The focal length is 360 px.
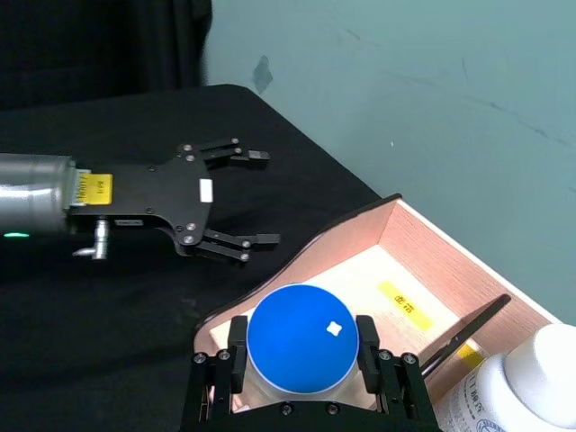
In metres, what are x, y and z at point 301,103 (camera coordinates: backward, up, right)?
(-0.633, 0.201, 0.027)

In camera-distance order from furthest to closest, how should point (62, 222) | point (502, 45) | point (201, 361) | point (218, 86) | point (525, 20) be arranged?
1. point (218, 86)
2. point (502, 45)
3. point (525, 20)
4. point (62, 222)
5. point (201, 361)

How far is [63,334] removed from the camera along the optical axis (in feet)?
1.026

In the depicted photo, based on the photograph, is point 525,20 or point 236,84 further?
point 236,84

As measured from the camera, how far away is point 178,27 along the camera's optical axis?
790 mm

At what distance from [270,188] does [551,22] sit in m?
0.351

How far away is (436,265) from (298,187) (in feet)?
0.900

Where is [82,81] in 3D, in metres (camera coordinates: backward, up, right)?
(-0.777, 0.299, -0.450)

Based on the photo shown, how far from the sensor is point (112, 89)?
0.837 m

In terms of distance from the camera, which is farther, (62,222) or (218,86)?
(218,86)

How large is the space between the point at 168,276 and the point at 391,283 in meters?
0.226

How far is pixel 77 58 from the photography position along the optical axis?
747 mm

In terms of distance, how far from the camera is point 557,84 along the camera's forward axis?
1.035ft

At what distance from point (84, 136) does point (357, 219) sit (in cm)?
47.5

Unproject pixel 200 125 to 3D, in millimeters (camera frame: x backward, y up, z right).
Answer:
(-616, 158, -149)

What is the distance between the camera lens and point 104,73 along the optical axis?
804 mm

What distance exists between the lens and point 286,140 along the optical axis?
24.24 inches

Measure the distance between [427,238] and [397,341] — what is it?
3.29 inches

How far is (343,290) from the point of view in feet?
0.936

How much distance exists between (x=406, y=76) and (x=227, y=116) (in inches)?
13.12

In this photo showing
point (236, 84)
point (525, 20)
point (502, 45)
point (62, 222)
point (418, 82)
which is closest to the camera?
point (62, 222)

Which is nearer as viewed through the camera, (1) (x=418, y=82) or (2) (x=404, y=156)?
(1) (x=418, y=82)

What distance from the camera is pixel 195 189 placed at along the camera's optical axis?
27.1 centimetres
